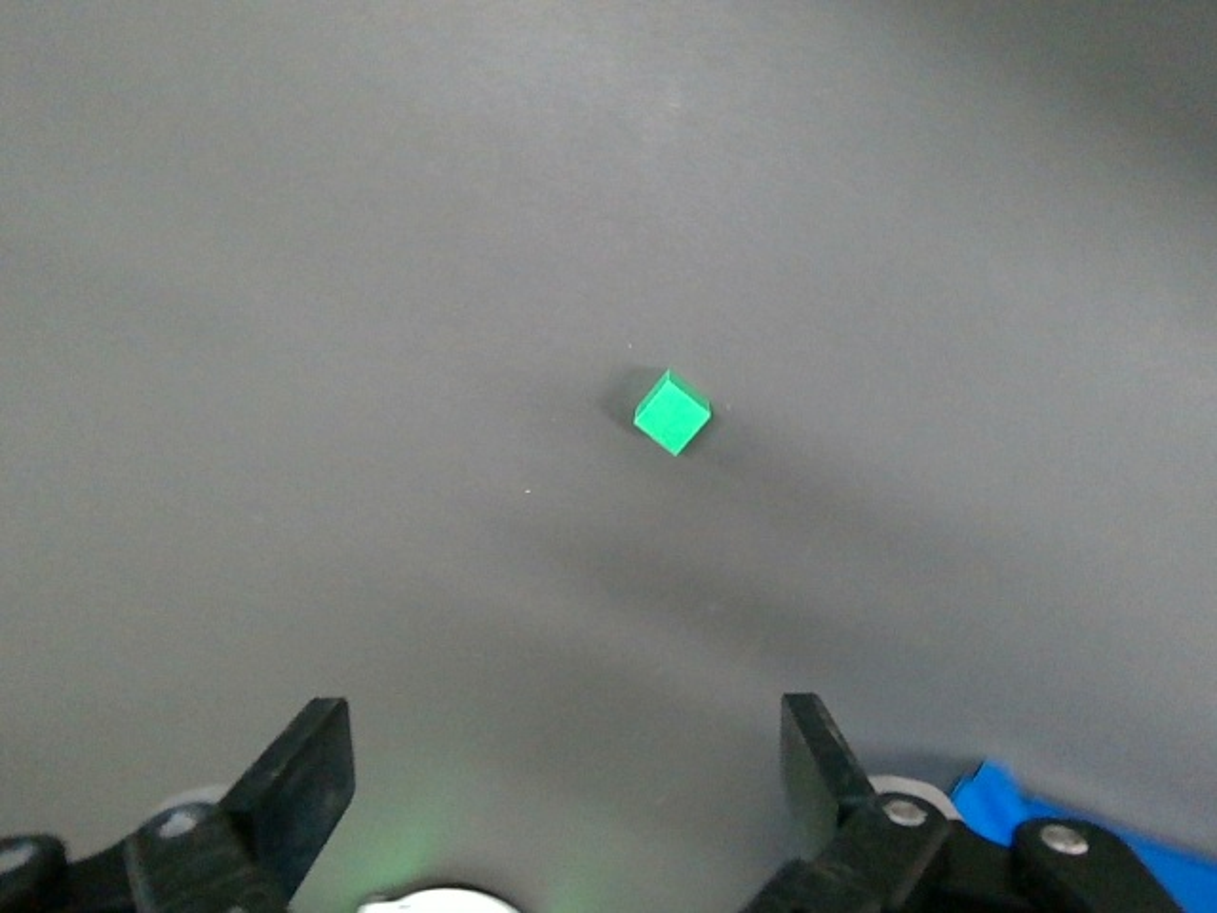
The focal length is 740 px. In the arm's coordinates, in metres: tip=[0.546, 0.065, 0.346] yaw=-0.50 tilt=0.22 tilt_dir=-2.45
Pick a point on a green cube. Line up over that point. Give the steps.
Green cube: at (674, 409)
Going straight down, the gripper lands at: (639, 414)
Gap right in the image: about 0.022 m
Gap up in the image: about 0.003 m
Image right, in the arm's axes = (cos(yaw), sin(yaw)) = (cos(-0.50), sin(-0.50)) = (0.878, -0.479)
Image up, in the arm's axes = (-sin(yaw), cos(yaw)) = (0.479, 0.878)
Move = gap right * image right + gap up * image up = 0.022 * (0.878, -0.479) + 0.003 * (0.479, 0.878) = (0.021, -0.008) m
Goal = tip + move = (0.546, 0.065) + (0.021, -0.008) = (0.567, 0.057) m
Distance to move = sqrt(0.021^2 + (-0.008)^2) = 0.022 m
Lined up before moving (within 0.02 m)? 0.022 >= 0.02, so no
